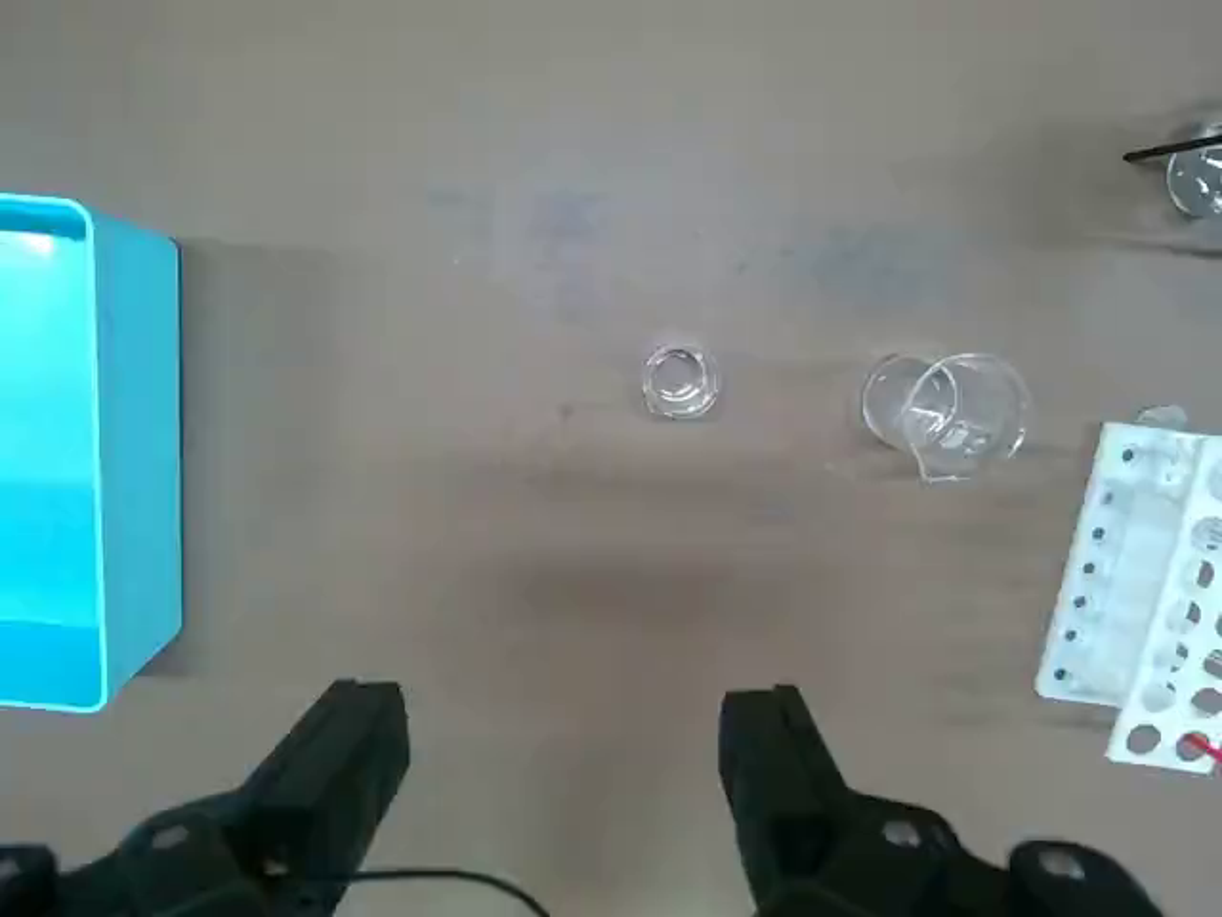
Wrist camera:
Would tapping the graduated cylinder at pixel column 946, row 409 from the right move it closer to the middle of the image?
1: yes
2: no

1

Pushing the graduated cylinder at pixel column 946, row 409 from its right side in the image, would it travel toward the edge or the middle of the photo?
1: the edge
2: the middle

2

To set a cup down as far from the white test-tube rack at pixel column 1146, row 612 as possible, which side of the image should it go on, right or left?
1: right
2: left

2

